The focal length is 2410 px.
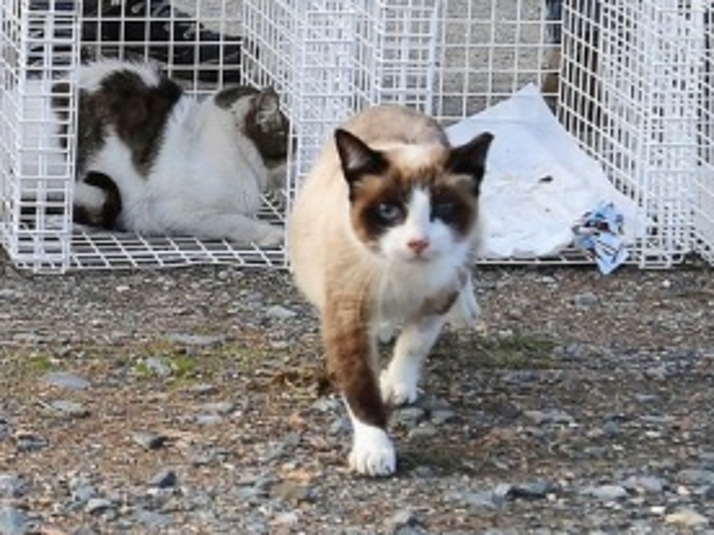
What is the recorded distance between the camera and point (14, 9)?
4.36 metres

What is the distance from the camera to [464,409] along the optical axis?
146 inches

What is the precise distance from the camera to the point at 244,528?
3.18 metres

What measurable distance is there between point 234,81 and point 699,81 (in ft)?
3.57

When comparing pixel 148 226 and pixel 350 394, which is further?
pixel 148 226

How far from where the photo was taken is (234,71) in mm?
5046

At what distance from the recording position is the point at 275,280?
4314 millimetres

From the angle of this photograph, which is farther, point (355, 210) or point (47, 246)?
point (47, 246)

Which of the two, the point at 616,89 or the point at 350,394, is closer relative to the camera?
the point at 350,394

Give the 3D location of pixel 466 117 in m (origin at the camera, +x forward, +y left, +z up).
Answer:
(5.00, -0.23, 0.31)

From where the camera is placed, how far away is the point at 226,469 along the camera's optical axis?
3.40m

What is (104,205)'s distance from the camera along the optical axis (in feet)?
14.9

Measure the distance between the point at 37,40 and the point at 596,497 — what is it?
1421mm

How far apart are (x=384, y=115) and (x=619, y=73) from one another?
95 centimetres

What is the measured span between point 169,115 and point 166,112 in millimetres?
11

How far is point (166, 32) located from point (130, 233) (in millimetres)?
598

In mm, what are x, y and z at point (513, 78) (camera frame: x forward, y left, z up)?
(5323, -343, 415)

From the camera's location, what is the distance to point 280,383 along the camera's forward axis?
376 cm

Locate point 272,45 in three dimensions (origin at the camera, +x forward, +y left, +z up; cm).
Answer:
(490, 17, 45)

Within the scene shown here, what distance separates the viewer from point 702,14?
4409mm

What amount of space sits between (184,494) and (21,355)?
625 mm
